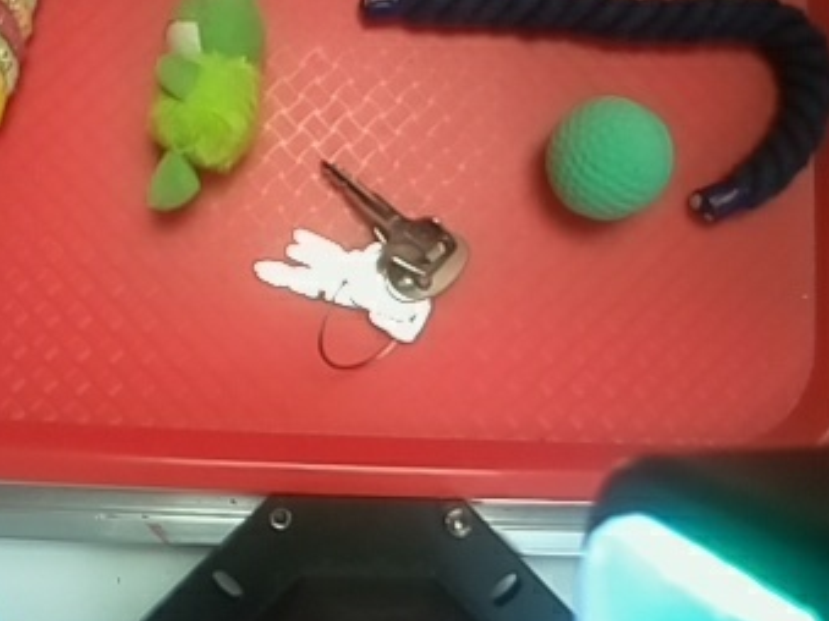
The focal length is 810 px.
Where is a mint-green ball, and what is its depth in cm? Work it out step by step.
Position in the image: (612, 160)
Opposite edges: (546, 158), (673, 158)
Size in pixels = 673 - 546 = 127 px
Physical size ~ 3.9 cm
Distance = focal length * physical size / size in pixels = 810 * 3.9 / 127 = 24.9 cm
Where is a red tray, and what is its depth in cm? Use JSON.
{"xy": [292, 419], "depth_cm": 27.9}
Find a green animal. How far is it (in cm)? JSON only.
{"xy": [204, 89], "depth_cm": 24.7}
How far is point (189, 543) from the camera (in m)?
0.279
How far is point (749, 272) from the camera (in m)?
0.286
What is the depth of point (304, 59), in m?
0.286
